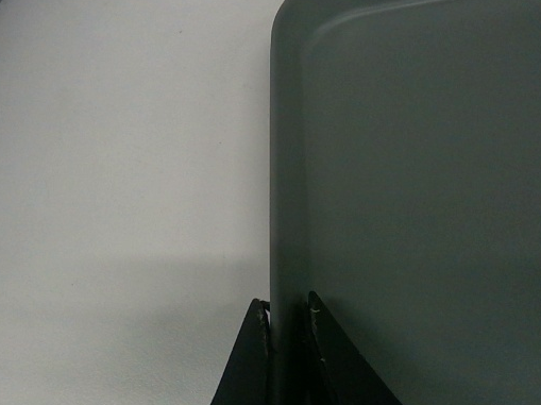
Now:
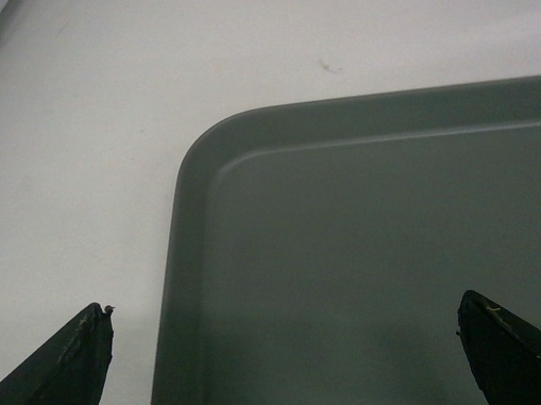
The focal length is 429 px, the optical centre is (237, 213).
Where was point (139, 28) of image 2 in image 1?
out of view
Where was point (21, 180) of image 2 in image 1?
[68, 84]
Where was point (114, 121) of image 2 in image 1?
[158, 17]
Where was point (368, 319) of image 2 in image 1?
[472, 181]
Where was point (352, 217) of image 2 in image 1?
[441, 78]
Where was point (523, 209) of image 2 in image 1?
out of view
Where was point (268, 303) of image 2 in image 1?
[350, 175]
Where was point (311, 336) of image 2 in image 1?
[405, 204]
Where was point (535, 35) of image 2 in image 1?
out of view
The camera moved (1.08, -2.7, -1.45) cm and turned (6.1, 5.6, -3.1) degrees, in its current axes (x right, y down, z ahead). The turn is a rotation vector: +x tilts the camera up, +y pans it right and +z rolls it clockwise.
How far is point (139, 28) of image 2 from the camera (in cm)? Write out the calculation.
Same point in image 1: out of view, so can't triangulate
Depth by eye ≈ 28.2 cm
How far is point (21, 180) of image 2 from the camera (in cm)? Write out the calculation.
Same point in image 1: (68, 84)
Lens distortion: small
Corrected for the turn = (68, 84) rotated by (-6.1, -5.6, 3.1) degrees = (29, 118)
Shift in y = 118 - 180 = -62 px
Pixels from centre = 118 - 213 = -95 px
Depth = (focal length · move down - pixels from centre · move ahead) / shift = (429 · (-2.7) - (-95) · (-1.45)) / (-62) = (-1158.3 - 137.75) / (-62) = -1296.05 / (-62) = 20.9 cm
